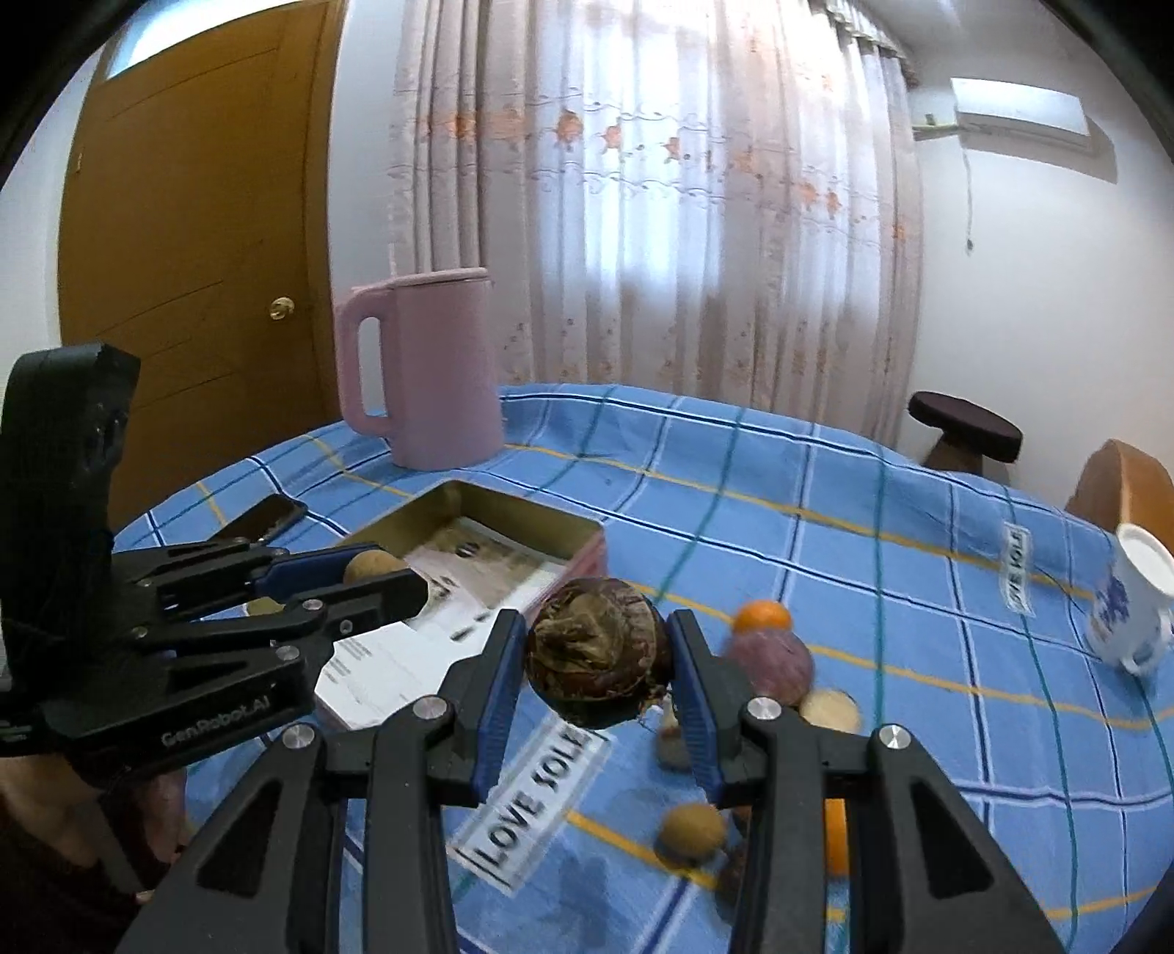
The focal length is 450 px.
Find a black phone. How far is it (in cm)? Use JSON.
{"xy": [279, 511], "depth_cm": 37.6}
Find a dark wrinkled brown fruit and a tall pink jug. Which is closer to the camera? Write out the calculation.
Dark wrinkled brown fruit: at (596, 643), depth ≈ 10.4 cm
Tall pink jug: at (442, 422), depth ≈ 45.9 cm
Comparison: 10.4 < 45.9
Closer to the camera: dark wrinkled brown fruit
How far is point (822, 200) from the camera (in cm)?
128.1
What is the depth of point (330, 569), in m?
0.157
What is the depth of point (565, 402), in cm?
53.3
